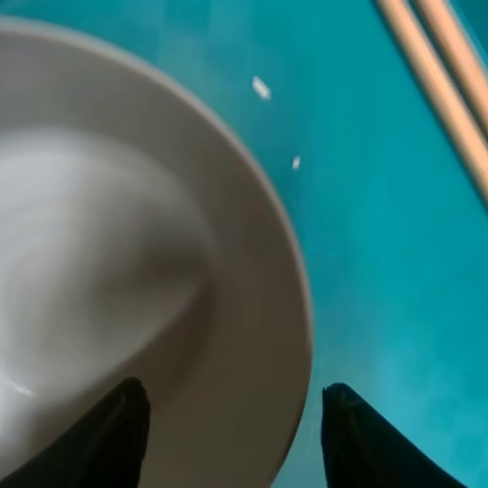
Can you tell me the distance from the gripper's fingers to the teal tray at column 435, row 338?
8.4 centimeters
